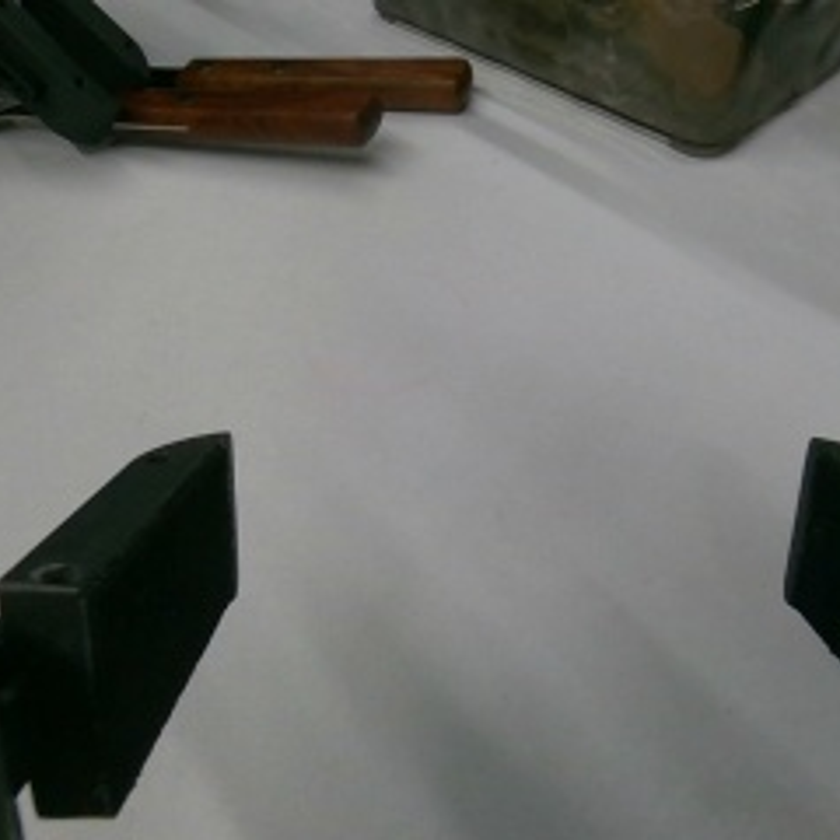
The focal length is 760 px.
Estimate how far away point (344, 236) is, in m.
0.20
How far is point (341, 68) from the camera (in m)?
0.23
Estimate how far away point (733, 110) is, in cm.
19.0
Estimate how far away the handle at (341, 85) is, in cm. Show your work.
Actual size: about 9.4 cm
Edge pixels: (180, 85), (470, 85)
Size in pixels = 470 - 180 = 290 px
Depth = focal length * actual size / size in pixels = 760 * 9.4 / 290 = 24.6 cm
